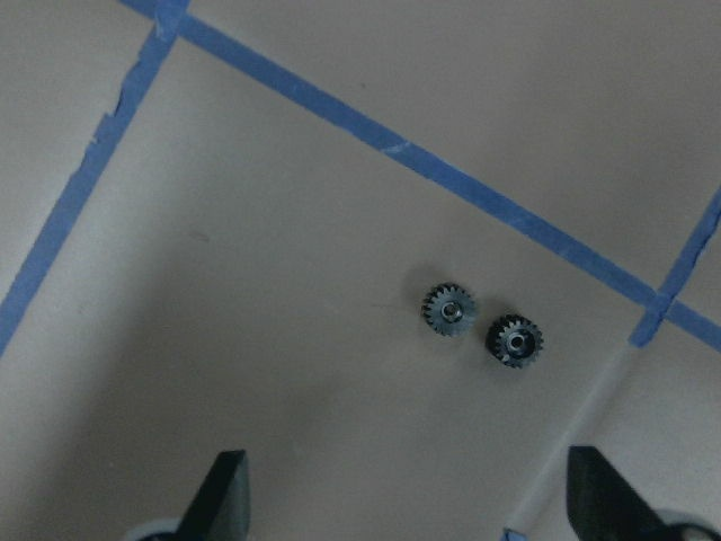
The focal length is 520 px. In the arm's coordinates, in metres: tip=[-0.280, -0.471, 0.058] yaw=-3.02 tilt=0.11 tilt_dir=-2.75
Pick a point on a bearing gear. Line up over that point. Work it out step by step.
Bearing gear: at (448, 307)
Where the gripper would land: (377, 390)
Error right in the image ~ 0.032 m
Error up in the image ~ 0.036 m
Image right, in the arm's axes = (cos(yaw), sin(yaw)) = (cos(-3.02), sin(-3.02)) = (-0.993, -0.121)
Image up, in the arm's axes = (-sin(yaw), cos(yaw)) = (0.121, -0.993)
Move = error right * image right + error up * image up = 0.032 * (-0.993, -0.121) + 0.036 * (0.121, -0.993) = (-0.027, -0.040) m
Goal = tip + move = (-0.280, -0.471) + (-0.027, -0.040) = (-0.307, -0.511) m
Length of the move = sqrt((-0.027)**2 + (-0.040)**2) = 0.048 m
Lined up already (within 0.02 m)? 0.048 >= 0.02, so no
